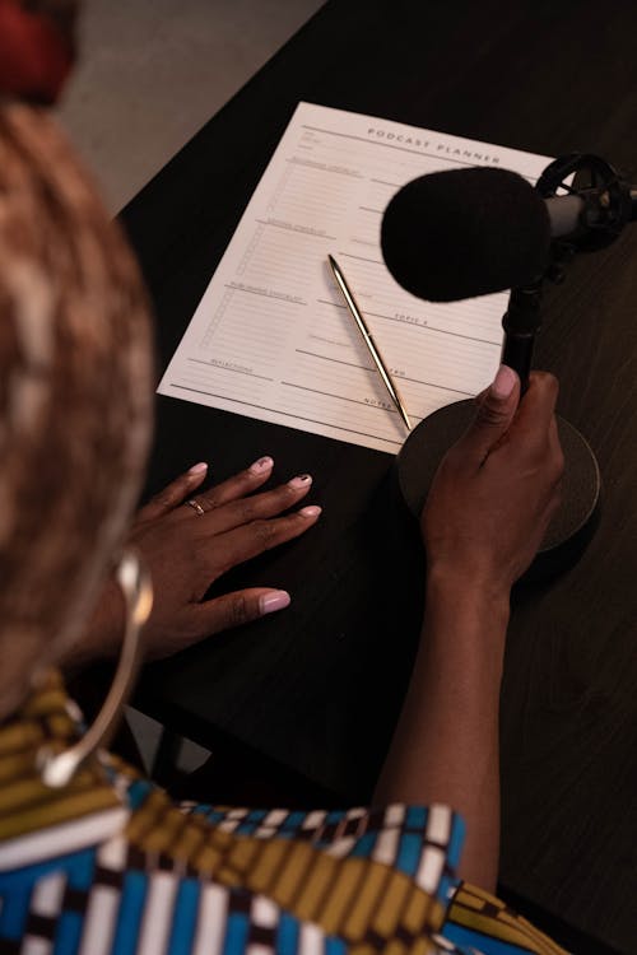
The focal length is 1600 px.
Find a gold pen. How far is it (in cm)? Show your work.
Location: (368, 340)
Opposite edges: (329, 255), (410, 429)
Size in pixels = sqrt((410 - 329)^2 + (429 - 255)^2) = 192 px
Real size: about 15.7 cm
Depth = focal length * real size / size in pixels = 1600 * 15.7 / 192 = 130.8 cm
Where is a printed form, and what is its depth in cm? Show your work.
Location: (300, 302)
Opposite edges: (280, 420), (407, 126)
Size in pixels = sqrt((407 - 280)^2 + (420 - 126)^2) = 320 px
Real size: about 26.2 cm
Depth = focal length * real size / size in pixels = 1600 * 26.2 / 320 = 131.0 cm
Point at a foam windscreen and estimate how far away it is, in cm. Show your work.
Location: (465, 233)
Opposite edges: (381, 243), (549, 224)
Size in pixels = sqrt((549 - 381)^2 + (243 - 224)^2) = 169 px
Real size: about 10.2 cm
Depth = focal length * real size / size in pixels = 1600 * 10.2 / 169 = 96.6 cm
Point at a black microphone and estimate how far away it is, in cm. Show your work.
Location: (519, 260)
Opposite edges: (500, 172), (530, 573)
Size in pixels = sqrt((530 - 500)^2 + (573 - 172)^2) = 402 px
Real size: about 24.5 cm
Depth = focal length * real size / size in pixels = 1600 * 24.5 / 402 = 97.5 cm
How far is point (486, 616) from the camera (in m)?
1.111
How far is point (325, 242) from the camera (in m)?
1.352
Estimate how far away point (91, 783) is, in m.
0.862
